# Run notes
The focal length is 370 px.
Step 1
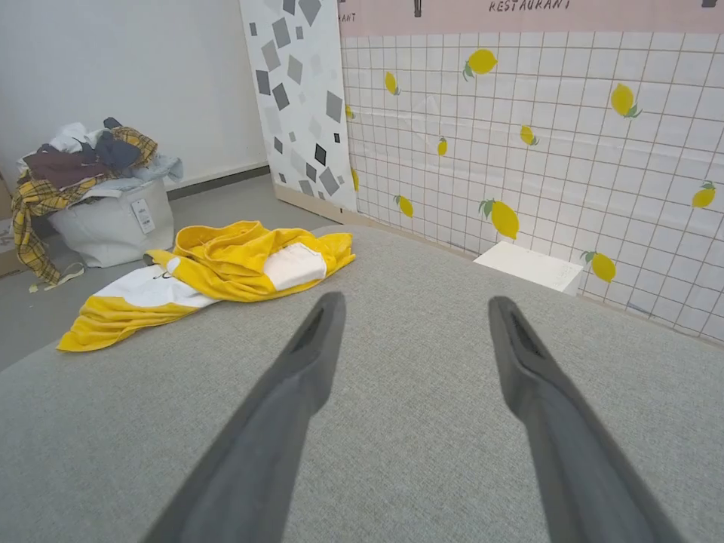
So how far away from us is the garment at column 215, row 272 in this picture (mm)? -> 410 millimetres
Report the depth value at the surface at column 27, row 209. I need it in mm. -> 1149 millimetres
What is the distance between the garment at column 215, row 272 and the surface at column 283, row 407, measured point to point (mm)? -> 362 millimetres
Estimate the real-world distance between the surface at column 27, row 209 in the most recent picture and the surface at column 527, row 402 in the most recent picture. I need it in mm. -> 1485 millimetres
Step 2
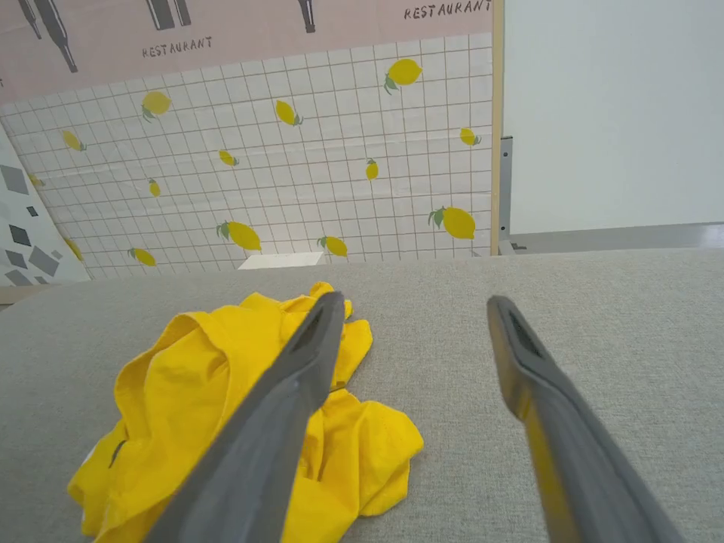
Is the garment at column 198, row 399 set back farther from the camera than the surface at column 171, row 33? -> no
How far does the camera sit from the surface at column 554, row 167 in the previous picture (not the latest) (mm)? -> 788 millimetres
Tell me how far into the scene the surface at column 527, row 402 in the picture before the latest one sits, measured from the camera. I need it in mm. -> 77 millimetres
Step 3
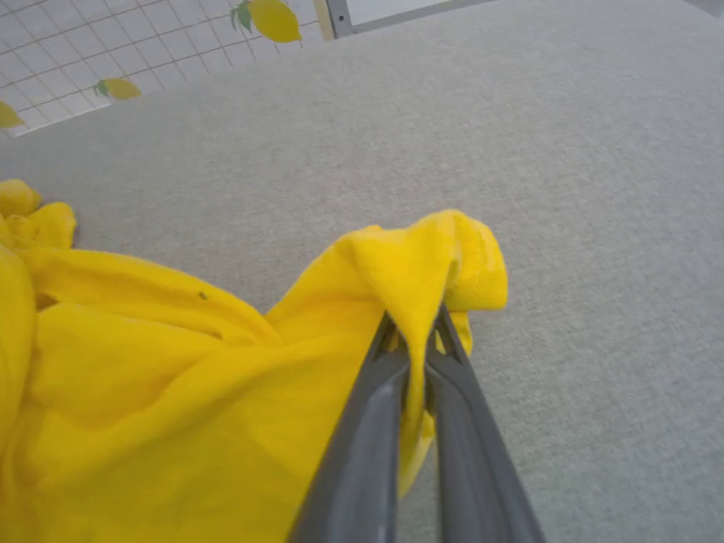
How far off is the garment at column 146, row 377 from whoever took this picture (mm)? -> 153 millimetres
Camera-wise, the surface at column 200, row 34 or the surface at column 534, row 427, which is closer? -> the surface at column 534, row 427
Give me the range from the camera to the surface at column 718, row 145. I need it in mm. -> 188 millimetres
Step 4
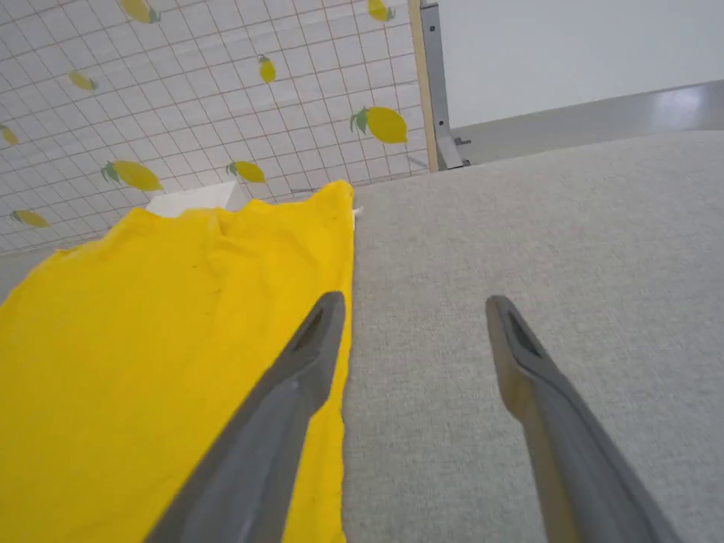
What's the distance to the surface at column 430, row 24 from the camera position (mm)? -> 813 millimetres
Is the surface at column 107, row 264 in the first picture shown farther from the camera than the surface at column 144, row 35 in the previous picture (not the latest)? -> yes
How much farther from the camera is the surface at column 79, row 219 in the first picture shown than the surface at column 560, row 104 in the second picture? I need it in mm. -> 320 millimetres
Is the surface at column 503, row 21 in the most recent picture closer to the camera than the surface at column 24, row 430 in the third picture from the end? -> no
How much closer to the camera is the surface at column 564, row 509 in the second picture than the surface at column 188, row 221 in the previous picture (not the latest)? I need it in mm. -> 160 millimetres
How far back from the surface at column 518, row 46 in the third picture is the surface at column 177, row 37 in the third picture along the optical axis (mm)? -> 466 millimetres
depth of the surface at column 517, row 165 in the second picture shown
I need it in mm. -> 1024 millimetres
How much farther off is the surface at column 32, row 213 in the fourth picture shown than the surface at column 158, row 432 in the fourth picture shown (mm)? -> 773 millimetres
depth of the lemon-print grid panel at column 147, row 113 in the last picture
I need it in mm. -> 811 millimetres
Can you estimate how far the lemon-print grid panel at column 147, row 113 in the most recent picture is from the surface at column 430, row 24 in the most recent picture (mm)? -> 642 millimetres
